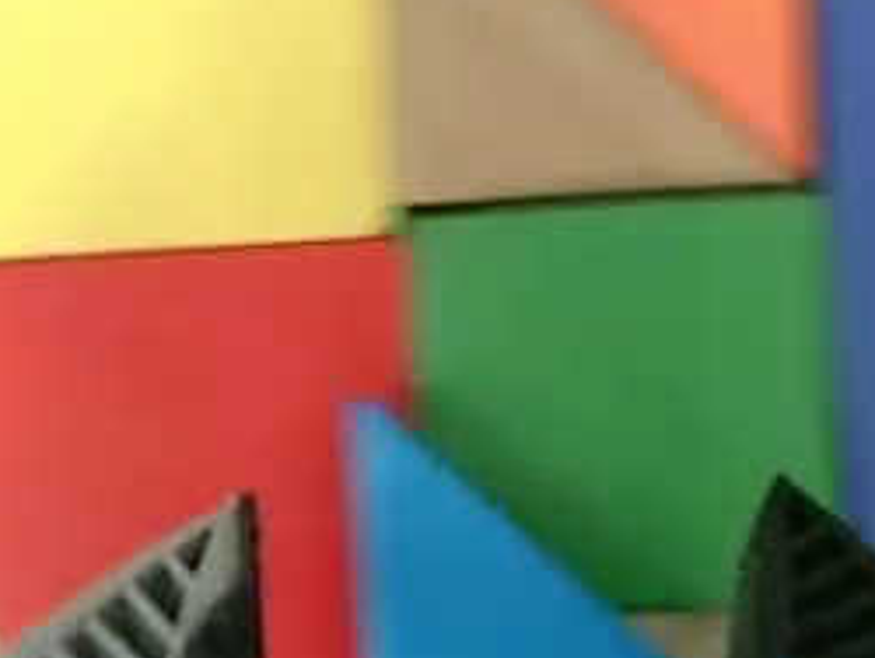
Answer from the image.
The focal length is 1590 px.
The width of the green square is 3.5 centimetres.
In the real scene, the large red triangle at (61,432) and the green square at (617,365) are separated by 4.6 centimetres, point to point.
